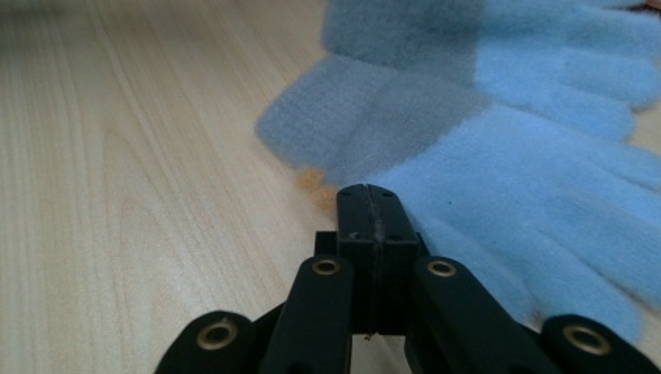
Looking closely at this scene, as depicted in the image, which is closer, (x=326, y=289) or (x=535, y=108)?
(x=326, y=289)

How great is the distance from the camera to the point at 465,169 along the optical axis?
0.334ft

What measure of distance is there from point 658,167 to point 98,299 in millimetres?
174

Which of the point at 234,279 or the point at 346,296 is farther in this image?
the point at 234,279

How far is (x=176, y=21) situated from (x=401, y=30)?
12.1cm

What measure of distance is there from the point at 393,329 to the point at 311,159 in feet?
0.195

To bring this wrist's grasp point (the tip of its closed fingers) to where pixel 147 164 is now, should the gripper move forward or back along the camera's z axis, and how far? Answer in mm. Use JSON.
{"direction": "forward", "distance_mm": 25}

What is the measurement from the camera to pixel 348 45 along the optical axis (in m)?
0.156

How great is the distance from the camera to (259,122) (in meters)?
0.142

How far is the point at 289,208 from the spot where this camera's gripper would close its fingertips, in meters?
0.025

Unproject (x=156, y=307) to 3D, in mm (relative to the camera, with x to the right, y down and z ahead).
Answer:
(-56, 39, 109)

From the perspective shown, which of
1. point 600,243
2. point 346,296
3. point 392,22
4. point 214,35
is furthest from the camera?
point 214,35

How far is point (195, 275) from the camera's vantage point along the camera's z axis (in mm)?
113

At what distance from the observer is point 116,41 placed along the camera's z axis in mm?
180

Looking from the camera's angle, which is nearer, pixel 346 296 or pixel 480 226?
pixel 346 296

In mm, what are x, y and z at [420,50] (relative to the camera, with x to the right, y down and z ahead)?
(40, -60, 150)

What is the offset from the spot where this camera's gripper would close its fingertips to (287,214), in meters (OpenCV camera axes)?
(-0.024, 0.003, 0.007)

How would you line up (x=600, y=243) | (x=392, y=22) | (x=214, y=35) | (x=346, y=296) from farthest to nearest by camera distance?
(x=214, y=35)
(x=392, y=22)
(x=600, y=243)
(x=346, y=296)

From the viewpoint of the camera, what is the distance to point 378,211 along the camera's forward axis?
8.4 cm

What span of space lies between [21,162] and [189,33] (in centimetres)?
9.7

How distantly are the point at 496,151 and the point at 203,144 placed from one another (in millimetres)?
109

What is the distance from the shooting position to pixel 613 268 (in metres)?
0.083

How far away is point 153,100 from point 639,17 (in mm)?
202

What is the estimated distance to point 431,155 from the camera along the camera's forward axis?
4.22 inches

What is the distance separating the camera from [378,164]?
0.353 ft

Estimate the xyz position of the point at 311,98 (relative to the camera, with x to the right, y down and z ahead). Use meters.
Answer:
(-0.007, -0.035, 0.134)

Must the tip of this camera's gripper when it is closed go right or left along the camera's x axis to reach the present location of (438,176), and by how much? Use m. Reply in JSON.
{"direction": "right", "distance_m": 0.024}
